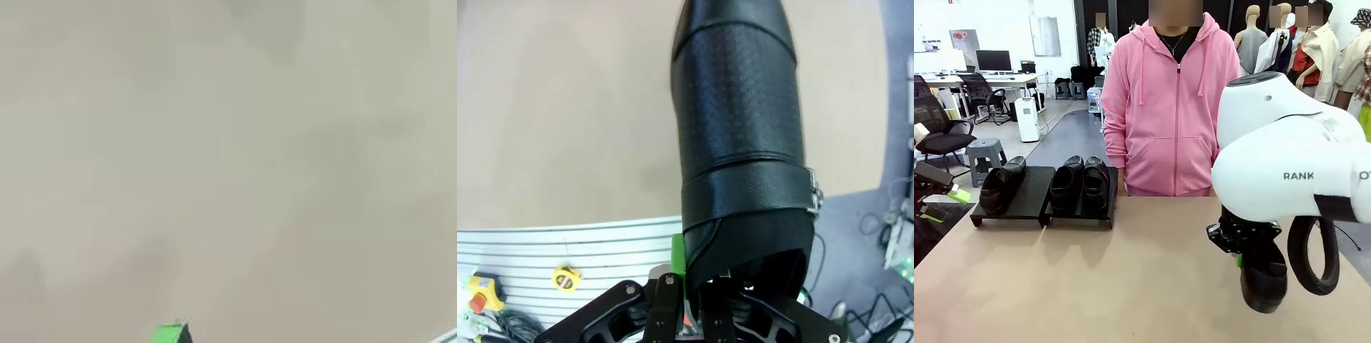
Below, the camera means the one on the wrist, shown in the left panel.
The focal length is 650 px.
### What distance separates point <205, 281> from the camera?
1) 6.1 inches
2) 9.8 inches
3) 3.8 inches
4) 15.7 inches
4)

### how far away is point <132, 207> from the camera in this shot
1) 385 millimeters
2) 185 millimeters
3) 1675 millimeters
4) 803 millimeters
1)

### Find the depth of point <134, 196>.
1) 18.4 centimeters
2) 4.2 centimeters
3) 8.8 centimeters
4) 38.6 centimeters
4)

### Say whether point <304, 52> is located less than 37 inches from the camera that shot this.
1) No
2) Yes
2)

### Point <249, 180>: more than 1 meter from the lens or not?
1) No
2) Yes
1)

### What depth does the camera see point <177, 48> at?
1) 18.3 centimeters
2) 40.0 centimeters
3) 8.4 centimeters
2)

